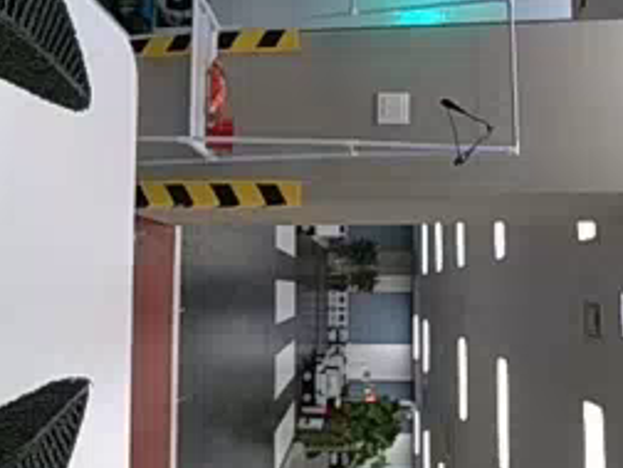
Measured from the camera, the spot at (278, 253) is 6.9 m away.
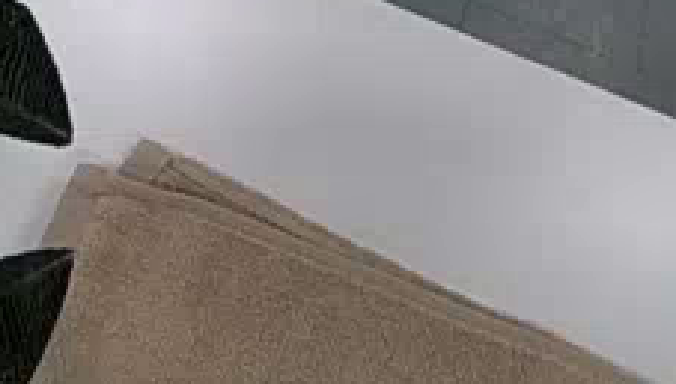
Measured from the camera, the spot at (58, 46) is 0.3 m away.
